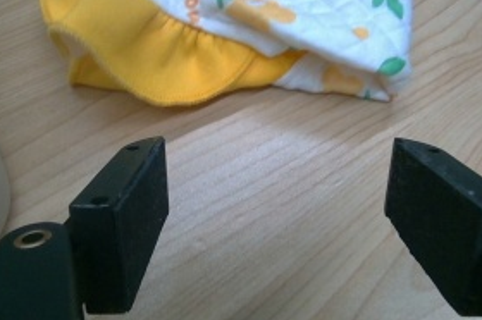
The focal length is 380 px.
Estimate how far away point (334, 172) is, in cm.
14.3
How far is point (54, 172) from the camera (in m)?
0.136
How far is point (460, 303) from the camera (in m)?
0.070
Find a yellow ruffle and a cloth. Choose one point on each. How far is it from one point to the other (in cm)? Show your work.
Yellow ruffle: at (135, 52), depth ~ 13.1 cm
Cloth: at (198, 18), depth ~ 14.2 cm
Offset in the image plane ~ 2.6 cm
Depth offset = 14.2 - 13.1 = 1.1 cm
Total distance = sqrt(offset in the image plane**2 + depth offset**2) = sqrt(2.6**2 + 1.1**2) = 2.8 cm
